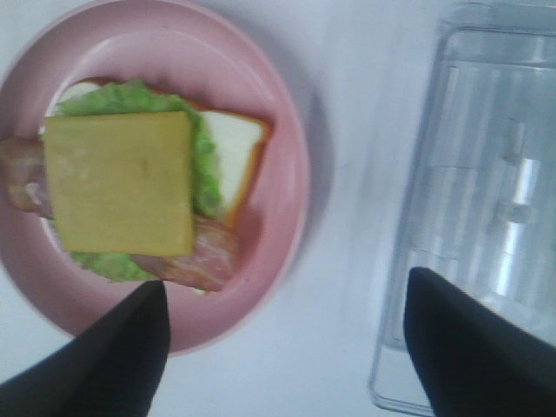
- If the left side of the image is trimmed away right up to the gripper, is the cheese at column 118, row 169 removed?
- yes
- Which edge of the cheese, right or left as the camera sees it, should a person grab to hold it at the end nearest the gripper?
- right
